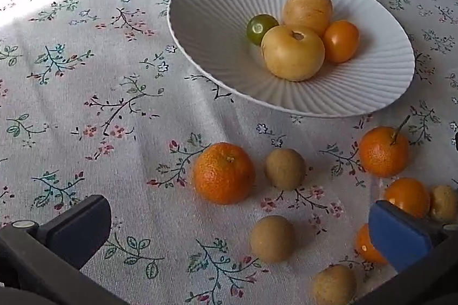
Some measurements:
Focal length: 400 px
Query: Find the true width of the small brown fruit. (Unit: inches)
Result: about 1.0 inches
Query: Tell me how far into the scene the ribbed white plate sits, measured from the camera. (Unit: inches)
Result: about 12.3 inches
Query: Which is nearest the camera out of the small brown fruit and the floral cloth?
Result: the small brown fruit
